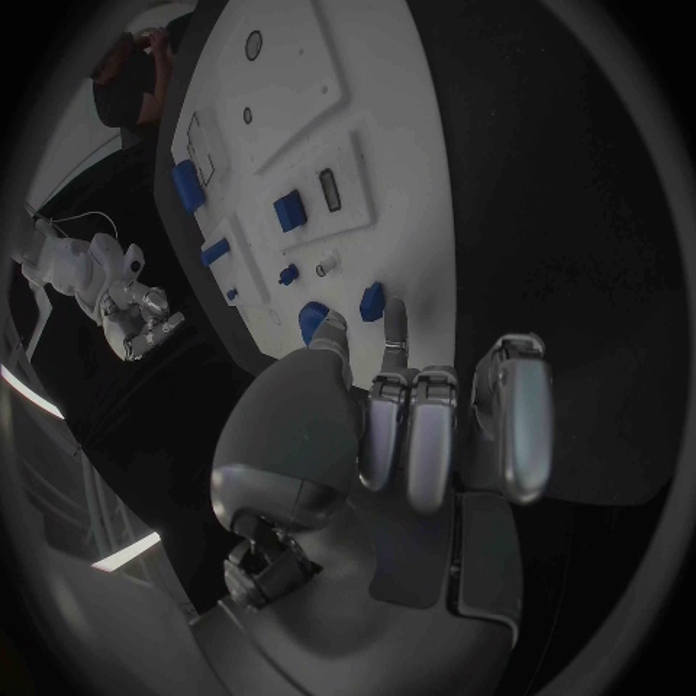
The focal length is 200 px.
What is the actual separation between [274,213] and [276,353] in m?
0.24

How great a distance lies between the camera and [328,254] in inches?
6.45

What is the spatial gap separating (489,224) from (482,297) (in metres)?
0.04

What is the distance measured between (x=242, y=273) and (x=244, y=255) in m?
0.03

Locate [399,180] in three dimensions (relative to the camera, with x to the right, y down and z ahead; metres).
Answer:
(0.030, -0.082, 0.101)

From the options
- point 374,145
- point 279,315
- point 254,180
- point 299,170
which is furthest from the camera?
point 279,315

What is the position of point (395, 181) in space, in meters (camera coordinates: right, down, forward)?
(0.027, -0.083, 0.103)

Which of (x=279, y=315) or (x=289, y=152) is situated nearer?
(x=289, y=152)

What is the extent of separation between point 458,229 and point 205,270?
50.1 cm

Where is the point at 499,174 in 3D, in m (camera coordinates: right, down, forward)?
(0.081, -0.076, 0.072)

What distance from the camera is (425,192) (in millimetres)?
97

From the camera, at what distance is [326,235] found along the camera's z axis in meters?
0.15

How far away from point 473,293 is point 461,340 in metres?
0.03

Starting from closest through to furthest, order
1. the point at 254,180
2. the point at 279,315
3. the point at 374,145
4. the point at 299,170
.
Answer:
the point at 374,145
the point at 299,170
the point at 254,180
the point at 279,315

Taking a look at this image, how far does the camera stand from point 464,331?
13.6 centimetres

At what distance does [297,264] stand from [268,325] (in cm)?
14.9

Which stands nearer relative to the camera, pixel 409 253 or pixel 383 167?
pixel 383 167

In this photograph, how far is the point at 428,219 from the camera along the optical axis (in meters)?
0.10

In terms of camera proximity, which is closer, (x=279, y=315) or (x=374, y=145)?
(x=374, y=145)

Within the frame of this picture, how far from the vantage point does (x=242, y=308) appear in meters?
0.34

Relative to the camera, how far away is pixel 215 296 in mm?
421

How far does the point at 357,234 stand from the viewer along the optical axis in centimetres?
13.8

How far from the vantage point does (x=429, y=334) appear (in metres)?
0.15
